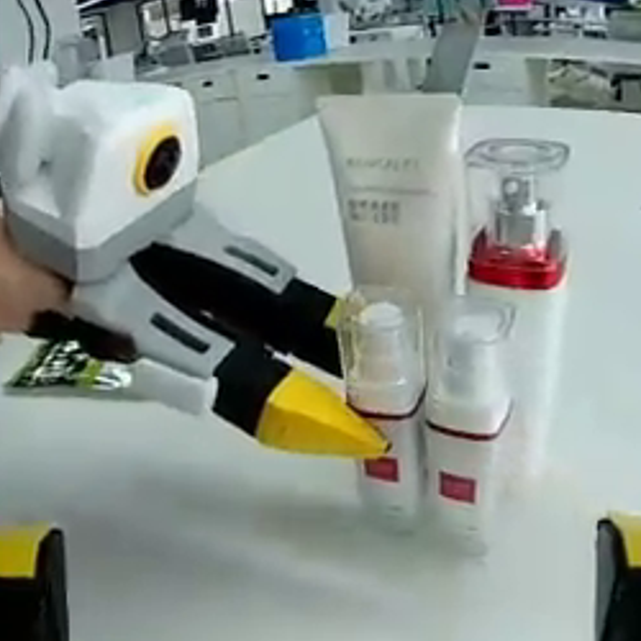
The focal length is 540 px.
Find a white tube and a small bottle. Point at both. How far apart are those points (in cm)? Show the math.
White tube: at (391, 142), depth ≈ 20.1 cm
Small bottle: at (470, 398), depth ≈ 17.5 cm
Gap in the image plane ≈ 9.7 cm
Depth gap = 20.1 - 17.5 = 2.6 cm
Distance = √(gap in the image plane² + depth gap²) = √(9.7² + 2.6²) = 10.0 cm
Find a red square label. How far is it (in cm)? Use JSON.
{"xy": [457, 488], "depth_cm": 19.4}
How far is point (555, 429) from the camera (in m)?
0.278
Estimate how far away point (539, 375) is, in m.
0.208
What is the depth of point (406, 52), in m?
2.564
